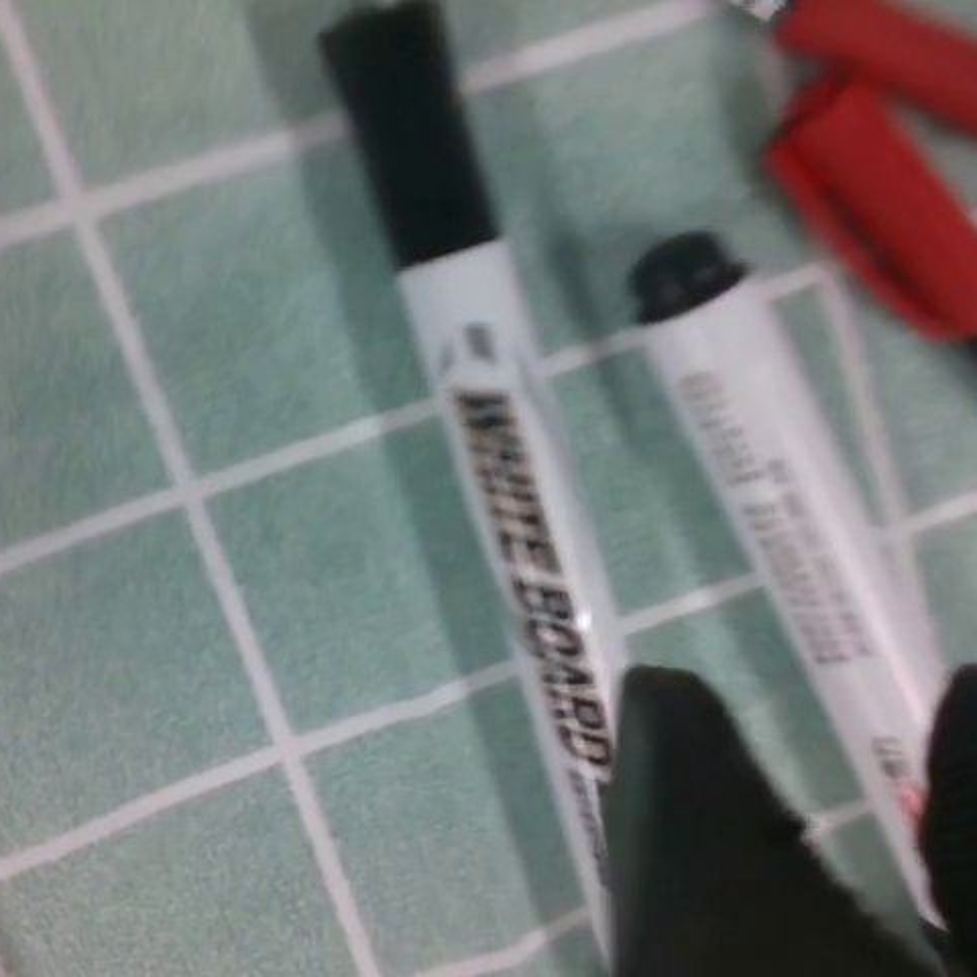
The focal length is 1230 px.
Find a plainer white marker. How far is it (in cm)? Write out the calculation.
Position in the image: (792, 548)
Edges: (770, 596), (875, 547)
Span in the image = √((875 − 770)² + (596 − 547)²) = 116 px
True span ≈ 1.5 cm
Depth = focal length × true span ÷ span in the image = 1230 × 1.5 ÷ 116 = 15.9 cm
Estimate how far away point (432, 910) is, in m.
0.179
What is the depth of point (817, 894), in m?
0.073
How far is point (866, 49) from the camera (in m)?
0.164
